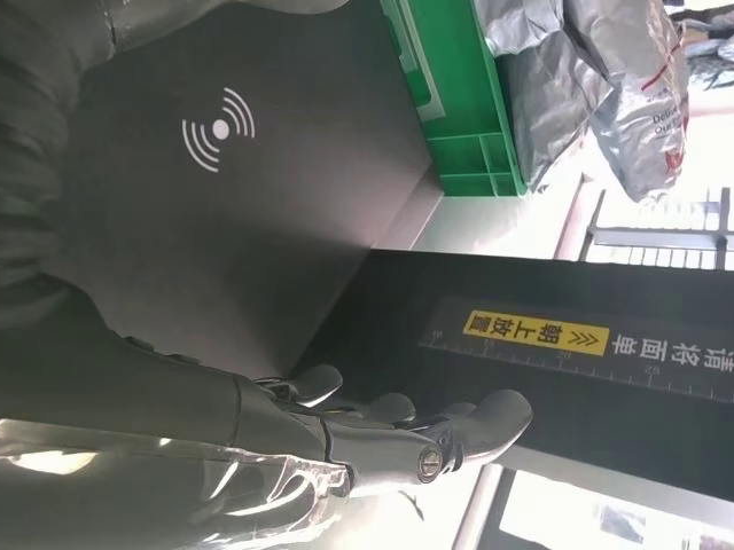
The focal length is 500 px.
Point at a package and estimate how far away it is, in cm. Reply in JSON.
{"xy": [517, 22], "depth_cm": 37.7}
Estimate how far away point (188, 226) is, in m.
0.28
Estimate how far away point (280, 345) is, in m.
0.34
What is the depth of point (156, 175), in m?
0.26
